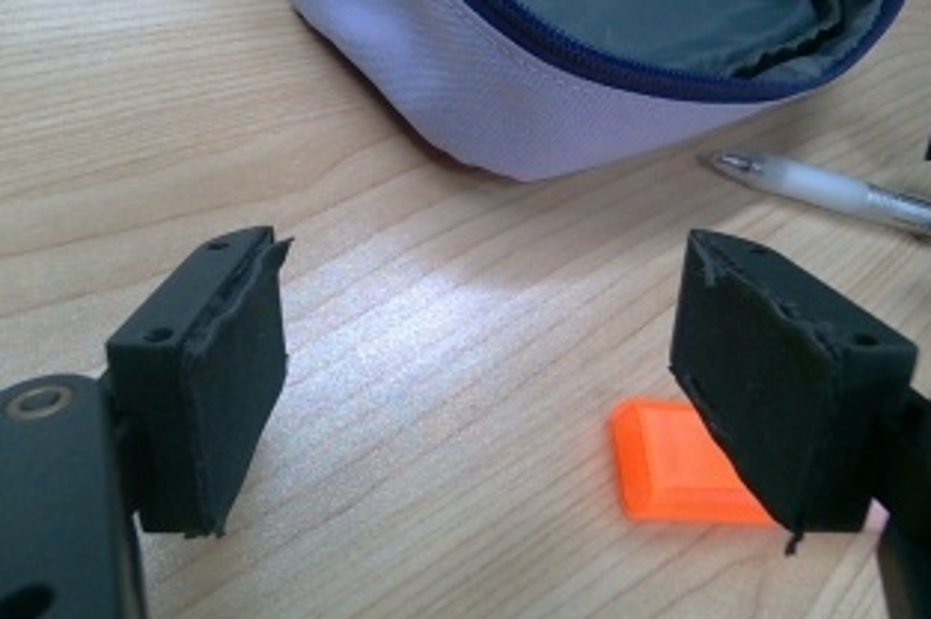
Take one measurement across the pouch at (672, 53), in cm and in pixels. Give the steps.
Actual size: about 15.6 cm
Endpoints: (343, 53), (867, 53)
Size in pixels = 867 - 343 = 524 px
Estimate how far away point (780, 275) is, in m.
0.088
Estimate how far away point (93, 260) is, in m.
0.127
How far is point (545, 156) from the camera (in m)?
0.158
